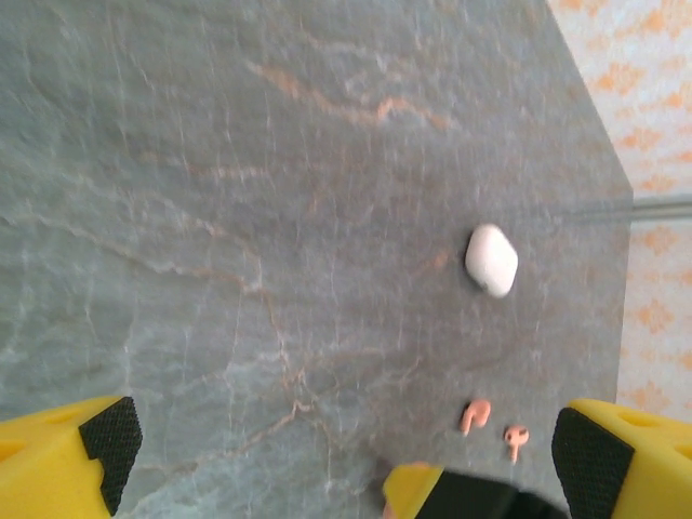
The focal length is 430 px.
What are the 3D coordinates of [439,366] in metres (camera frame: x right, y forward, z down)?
(0.072, 0.309, 0.077)

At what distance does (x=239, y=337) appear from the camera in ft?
0.631

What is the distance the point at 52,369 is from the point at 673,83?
69.3 cm

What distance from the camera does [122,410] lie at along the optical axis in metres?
0.089

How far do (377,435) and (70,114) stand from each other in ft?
0.745

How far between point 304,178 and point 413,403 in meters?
0.168

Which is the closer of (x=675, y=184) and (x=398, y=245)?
(x=398, y=245)

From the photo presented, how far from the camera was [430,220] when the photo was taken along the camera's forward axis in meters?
0.301

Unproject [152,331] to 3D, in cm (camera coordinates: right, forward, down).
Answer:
(-7.3, 16.5, 2.8)

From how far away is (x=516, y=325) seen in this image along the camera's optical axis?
0.402 metres

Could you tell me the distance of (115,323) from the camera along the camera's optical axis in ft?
0.511

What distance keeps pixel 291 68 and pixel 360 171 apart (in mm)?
68

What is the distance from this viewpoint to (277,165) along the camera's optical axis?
0.207 meters

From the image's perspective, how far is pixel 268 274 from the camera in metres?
0.204

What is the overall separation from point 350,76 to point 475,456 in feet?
0.996

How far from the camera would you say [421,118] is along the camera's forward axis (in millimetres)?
293

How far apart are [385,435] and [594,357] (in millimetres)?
451

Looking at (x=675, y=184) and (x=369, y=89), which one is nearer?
(x=369, y=89)

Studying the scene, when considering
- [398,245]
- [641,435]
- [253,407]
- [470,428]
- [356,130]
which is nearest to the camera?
[641,435]

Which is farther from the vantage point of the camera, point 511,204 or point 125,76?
point 511,204

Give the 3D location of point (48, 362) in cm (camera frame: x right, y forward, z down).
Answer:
(-9.8, 14.1, 3.4)

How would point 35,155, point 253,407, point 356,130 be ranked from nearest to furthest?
point 35,155
point 253,407
point 356,130

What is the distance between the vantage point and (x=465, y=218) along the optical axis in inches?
13.18
